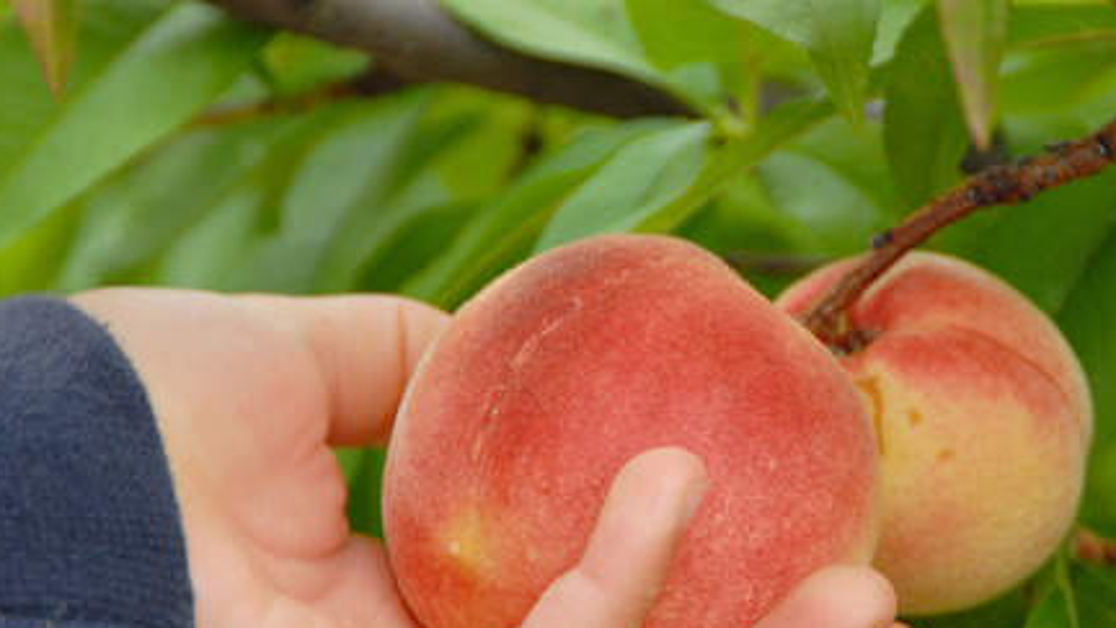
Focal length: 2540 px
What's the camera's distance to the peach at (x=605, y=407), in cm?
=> The camera sees the peach at (x=605, y=407) at a depth of 33.0cm.
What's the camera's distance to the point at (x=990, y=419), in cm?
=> The camera sees the point at (x=990, y=419) at a depth of 36.3cm.
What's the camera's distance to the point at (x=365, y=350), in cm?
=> The camera sees the point at (x=365, y=350) at a depth of 39.2cm.
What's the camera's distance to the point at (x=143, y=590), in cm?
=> The camera sees the point at (x=143, y=590) at a depth of 32.6cm.
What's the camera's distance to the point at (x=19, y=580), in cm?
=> The camera sees the point at (x=19, y=580) at a depth of 32.0cm.
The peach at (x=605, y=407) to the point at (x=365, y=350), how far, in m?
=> The Euclidean distance from the peach at (x=605, y=407) to the point at (x=365, y=350) measures 0.074m.
